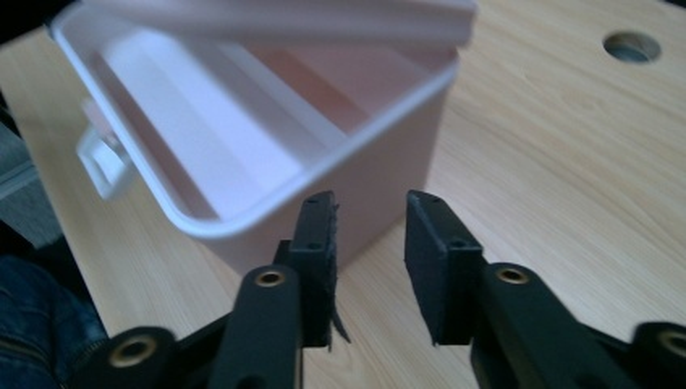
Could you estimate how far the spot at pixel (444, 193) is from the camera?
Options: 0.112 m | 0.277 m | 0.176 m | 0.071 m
0.277 m

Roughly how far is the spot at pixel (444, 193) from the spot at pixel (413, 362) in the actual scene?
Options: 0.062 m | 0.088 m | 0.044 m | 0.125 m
0.125 m

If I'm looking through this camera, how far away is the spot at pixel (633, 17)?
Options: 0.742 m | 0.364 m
0.364 m

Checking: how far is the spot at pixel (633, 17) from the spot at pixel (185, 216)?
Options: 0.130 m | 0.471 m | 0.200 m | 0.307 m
0.471 m

